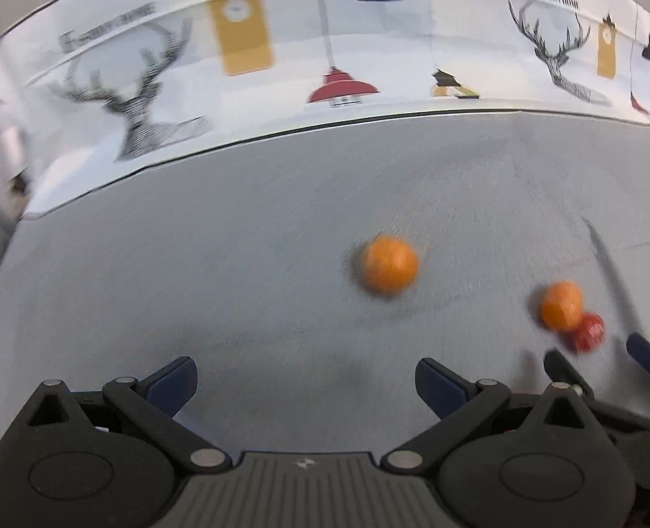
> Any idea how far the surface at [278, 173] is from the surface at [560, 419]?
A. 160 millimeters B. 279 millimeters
B.
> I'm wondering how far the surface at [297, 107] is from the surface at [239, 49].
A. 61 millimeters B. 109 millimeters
B.
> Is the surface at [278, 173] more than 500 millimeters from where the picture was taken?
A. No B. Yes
A.
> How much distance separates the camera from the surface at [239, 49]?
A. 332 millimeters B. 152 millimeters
A.
